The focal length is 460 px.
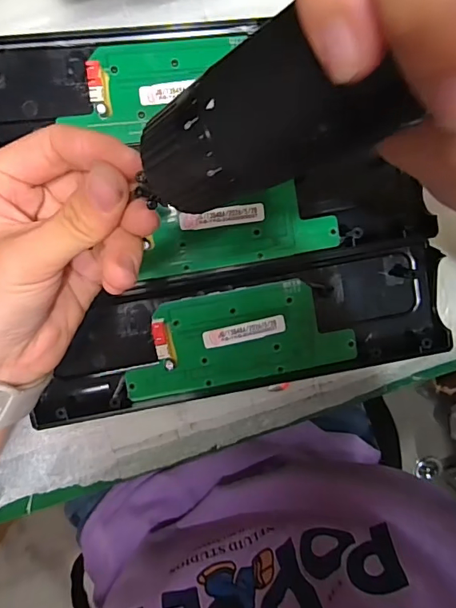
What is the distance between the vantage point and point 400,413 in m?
1.168

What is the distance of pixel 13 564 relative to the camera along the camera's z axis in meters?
1.098

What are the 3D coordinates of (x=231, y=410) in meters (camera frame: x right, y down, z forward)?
(0.002, 0.067, 0.289)

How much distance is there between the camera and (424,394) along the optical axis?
1.151 meters

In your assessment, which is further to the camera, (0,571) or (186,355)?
(0,571)

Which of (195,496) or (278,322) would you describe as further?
(195,496)

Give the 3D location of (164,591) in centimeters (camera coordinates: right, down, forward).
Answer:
(-3.7, 16.7, 26.8)

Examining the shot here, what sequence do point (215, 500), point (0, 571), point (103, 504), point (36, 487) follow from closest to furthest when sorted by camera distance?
point (36, 487) < point (215, 500) < point (103, 504) < point (0, 571)

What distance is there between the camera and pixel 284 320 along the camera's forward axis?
0.272 meters

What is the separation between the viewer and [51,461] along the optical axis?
11.21 inches

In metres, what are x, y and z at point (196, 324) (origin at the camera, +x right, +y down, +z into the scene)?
(-0.018, 0.012, 0.268)

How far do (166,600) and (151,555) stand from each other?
0.058m

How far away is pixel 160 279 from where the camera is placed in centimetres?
26.6

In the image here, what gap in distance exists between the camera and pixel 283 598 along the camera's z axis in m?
0.251

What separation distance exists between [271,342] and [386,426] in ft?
0.907

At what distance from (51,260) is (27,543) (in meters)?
1.207

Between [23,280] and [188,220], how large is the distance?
0.113 m

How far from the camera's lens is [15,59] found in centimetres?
25.1

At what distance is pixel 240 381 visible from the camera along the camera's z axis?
0.275 meters

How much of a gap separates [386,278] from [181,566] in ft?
0.715

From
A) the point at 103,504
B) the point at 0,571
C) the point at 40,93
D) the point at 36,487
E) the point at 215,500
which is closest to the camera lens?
the point at 40,93

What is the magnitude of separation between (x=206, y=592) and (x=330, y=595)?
2.82 inches

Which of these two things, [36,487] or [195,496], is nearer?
[36,487]
